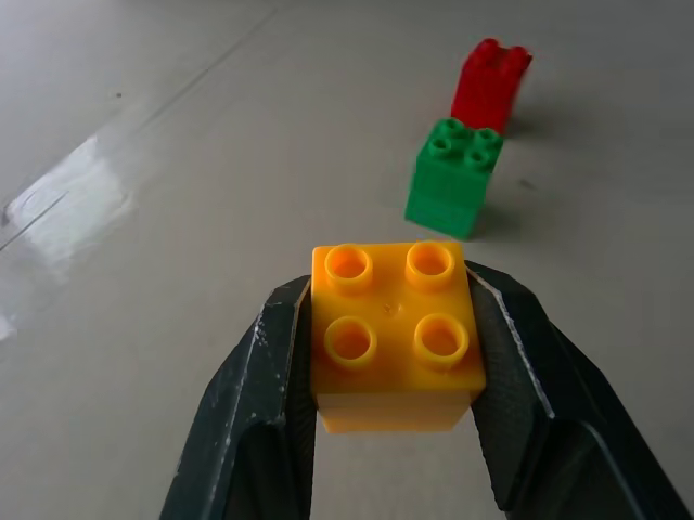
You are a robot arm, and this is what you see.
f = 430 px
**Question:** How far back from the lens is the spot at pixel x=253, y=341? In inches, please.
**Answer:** 2.8

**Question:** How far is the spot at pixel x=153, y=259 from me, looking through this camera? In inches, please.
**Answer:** 7.1

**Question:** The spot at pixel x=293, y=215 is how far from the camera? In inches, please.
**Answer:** 7.7

